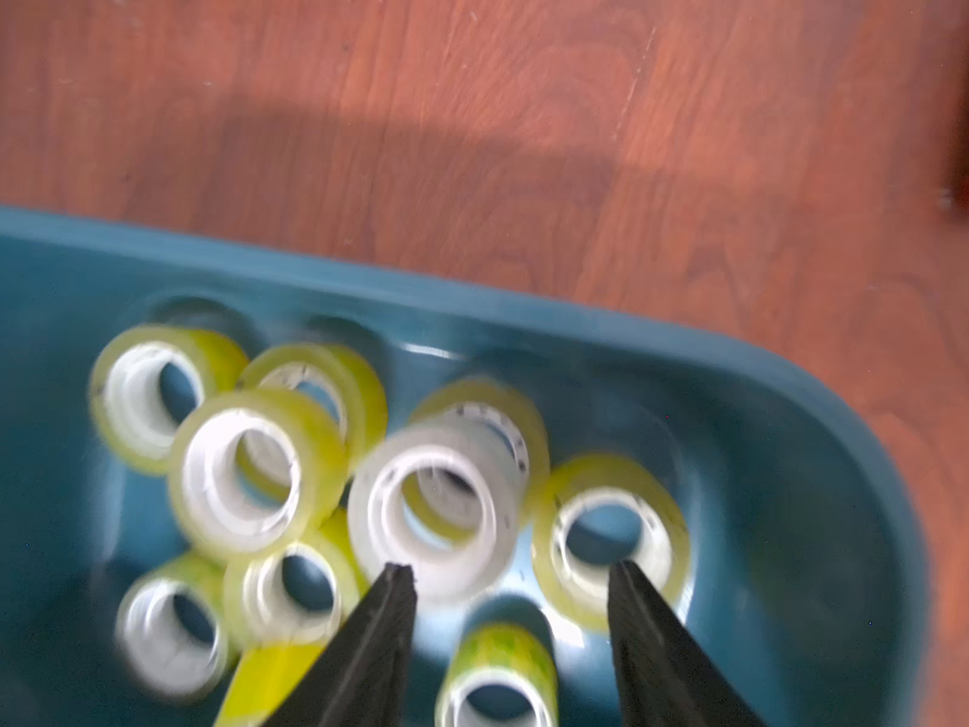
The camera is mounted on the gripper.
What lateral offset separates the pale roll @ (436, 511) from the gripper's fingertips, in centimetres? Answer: The TCP must translate sideways to align with the pale roll @ (436, 511), by 2.6 centimetres to the left.
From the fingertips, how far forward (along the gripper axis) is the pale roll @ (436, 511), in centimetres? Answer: Looking down the gripper's axis, the fingertips are behind the pale roll @ (436, 511) by 3.1 centimetres.
